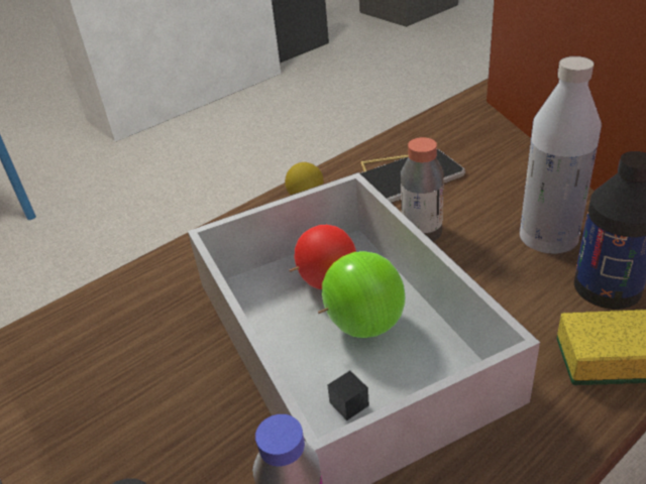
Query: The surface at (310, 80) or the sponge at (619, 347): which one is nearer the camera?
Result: The sponge at (619, 347)
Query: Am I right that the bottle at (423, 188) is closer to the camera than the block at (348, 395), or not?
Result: No
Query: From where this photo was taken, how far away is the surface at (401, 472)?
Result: 52.1 cm
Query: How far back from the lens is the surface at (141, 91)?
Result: 230.8 cm
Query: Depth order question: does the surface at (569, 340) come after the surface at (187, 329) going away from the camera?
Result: No
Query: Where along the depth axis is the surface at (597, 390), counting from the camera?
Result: 56.6 cm
